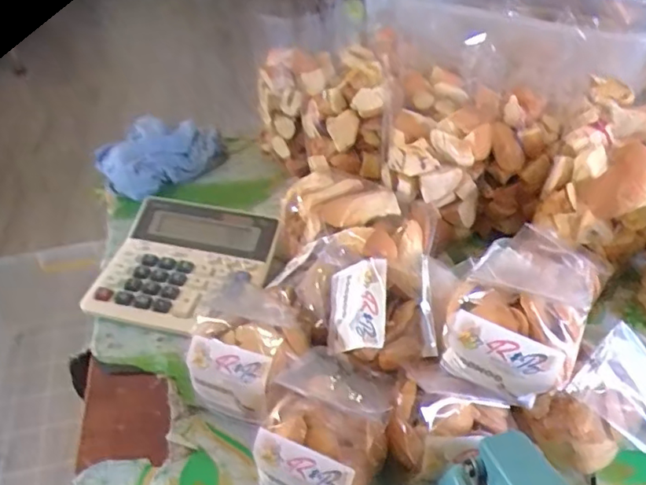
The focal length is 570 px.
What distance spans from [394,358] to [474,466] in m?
0.109

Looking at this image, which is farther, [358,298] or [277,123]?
[277,123]

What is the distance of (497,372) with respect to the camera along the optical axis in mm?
380

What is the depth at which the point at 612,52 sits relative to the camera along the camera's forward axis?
0.614m

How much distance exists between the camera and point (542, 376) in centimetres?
36.9

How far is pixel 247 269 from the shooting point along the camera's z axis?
59.5cm

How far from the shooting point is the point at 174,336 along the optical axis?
0.544 meters

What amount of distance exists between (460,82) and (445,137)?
14.9 centimetres

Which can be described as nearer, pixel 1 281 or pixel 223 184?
pixel 223 184

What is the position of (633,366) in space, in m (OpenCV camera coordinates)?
(0.233, 0.093, 0.429)

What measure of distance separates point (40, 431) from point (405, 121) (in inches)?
37.80

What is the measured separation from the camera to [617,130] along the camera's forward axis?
0.567 metres

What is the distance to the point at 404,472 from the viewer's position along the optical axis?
1.377 ft

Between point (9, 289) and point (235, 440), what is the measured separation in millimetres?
1093

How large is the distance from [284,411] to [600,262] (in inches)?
13.80

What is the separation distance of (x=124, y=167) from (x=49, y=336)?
2.981ft

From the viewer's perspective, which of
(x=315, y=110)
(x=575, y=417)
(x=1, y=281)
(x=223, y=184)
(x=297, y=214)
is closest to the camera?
(x=575, y=417)

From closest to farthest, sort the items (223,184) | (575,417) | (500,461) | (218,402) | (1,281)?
1. (500,461)
2. (575,417)
3. (218,402)
4. (223,184)
5. (1,281)

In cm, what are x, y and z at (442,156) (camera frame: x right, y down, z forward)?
(12.4, -8.9, 59.1)

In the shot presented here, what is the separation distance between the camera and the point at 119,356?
0.534 meters

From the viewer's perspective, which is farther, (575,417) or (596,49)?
(596,49)

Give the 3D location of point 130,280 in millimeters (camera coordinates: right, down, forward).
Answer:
(-194, 38, 579)

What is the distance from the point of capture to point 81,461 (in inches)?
17.60
